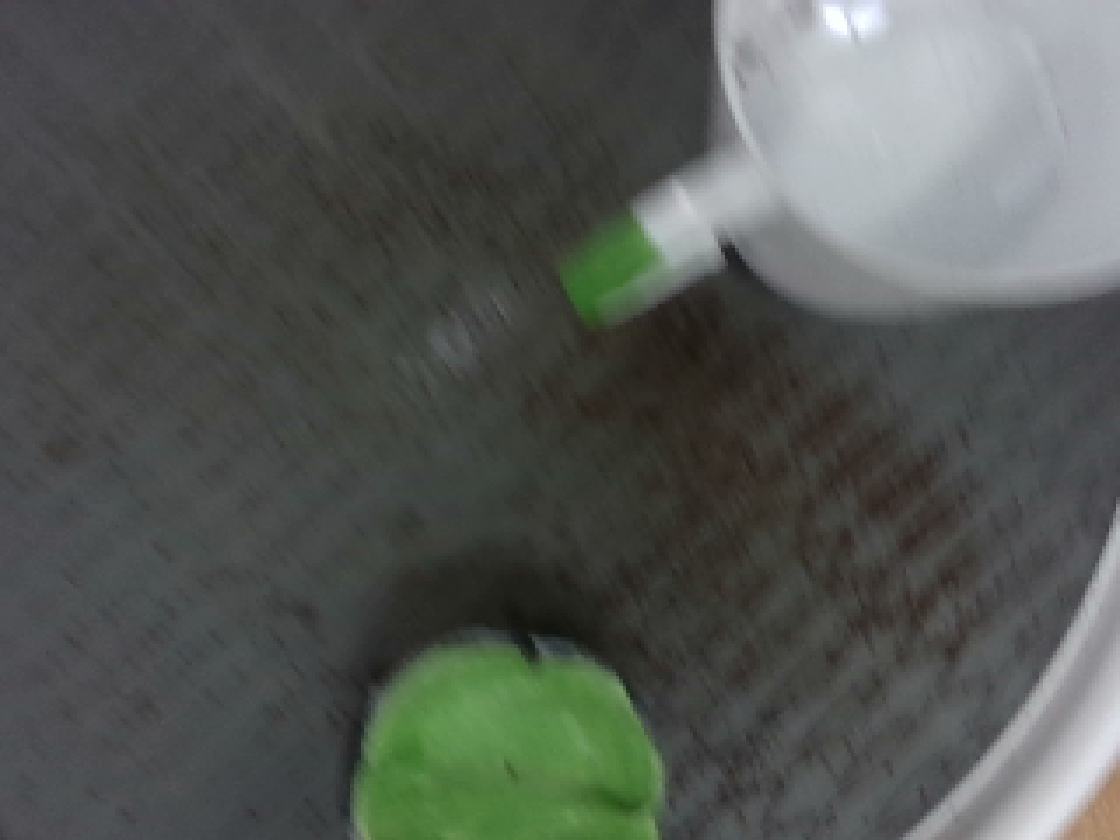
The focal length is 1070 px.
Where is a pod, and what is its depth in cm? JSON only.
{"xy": [509, 754], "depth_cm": 18.0}
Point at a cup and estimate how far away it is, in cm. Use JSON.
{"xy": [894, 141], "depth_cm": 20.3}
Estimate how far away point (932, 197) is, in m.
0.20
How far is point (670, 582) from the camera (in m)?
0.21
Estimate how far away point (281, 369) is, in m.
0.22
